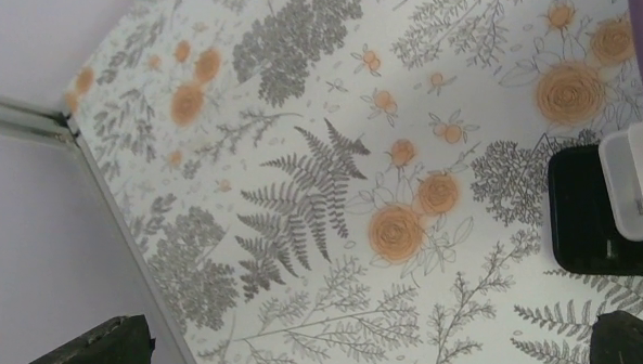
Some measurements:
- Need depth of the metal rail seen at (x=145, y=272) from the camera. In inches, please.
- 17.9 in.
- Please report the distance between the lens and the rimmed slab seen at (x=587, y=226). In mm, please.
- 257 mm.
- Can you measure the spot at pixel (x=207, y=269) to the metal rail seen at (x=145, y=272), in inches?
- 3.3 in.
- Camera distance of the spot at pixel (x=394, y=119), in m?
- 0.341 m.
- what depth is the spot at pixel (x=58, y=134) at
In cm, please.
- 55.8 cm.
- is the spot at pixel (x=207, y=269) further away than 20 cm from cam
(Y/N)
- Y.
